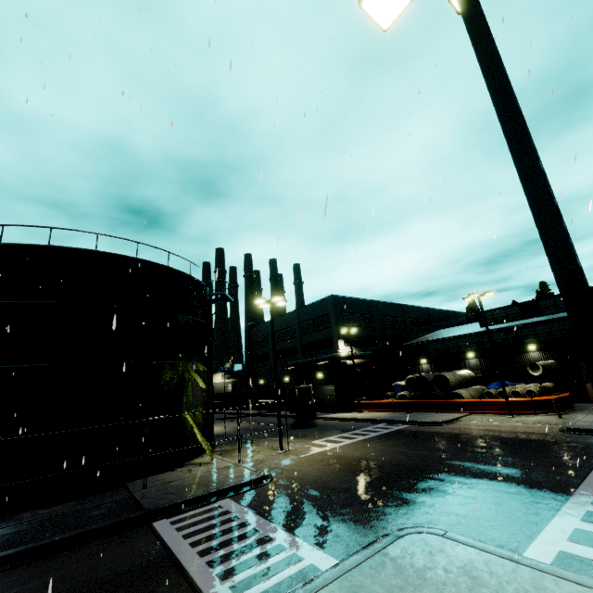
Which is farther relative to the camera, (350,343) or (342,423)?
(350,343)

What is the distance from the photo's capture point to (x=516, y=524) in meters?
8.07

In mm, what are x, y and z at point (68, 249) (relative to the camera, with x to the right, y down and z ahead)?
(-12289, -2518, 15953)

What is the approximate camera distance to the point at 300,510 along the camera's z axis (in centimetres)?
1024

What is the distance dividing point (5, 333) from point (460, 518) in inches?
782

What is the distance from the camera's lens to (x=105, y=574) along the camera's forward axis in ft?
25.0

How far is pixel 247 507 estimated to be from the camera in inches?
433

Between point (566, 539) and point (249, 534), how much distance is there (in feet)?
27.1

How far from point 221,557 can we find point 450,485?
28.0ft

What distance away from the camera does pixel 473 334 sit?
3447cm

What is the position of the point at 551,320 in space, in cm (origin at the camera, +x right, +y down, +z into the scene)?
(2487, 230, 2889)

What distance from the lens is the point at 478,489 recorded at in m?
10.6

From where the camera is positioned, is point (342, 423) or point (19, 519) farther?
point (342, 423)

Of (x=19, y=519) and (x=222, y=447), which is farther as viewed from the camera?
(x=222, y=447)

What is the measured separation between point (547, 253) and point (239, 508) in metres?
12.5

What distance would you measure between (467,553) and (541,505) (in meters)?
4.41

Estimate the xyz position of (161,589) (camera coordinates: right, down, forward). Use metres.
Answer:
(-3.09, 6.73, 6.80)

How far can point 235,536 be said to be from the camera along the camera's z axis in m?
8.88

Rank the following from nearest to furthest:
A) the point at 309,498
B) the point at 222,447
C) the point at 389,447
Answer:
the point at 309,498 < the point at 389,447 < the point at 222,447

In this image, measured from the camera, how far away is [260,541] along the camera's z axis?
8.48 meters

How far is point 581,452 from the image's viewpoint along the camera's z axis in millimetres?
13516

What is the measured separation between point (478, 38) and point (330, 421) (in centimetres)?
3244

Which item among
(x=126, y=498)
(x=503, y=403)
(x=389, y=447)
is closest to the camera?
(x=126, y=498)
